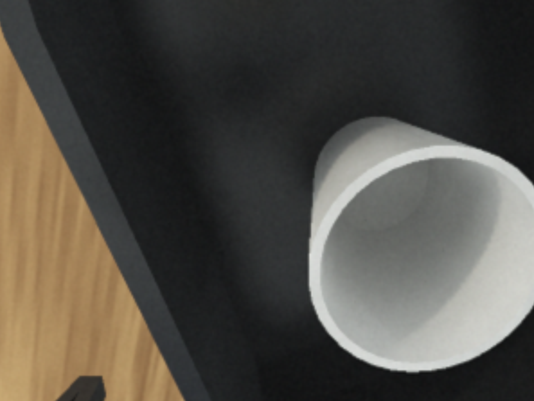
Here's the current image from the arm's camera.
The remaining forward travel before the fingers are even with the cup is 11.3 cm.
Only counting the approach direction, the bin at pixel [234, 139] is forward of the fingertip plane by 13.2 cm.
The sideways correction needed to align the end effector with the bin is 3.5 cm left.
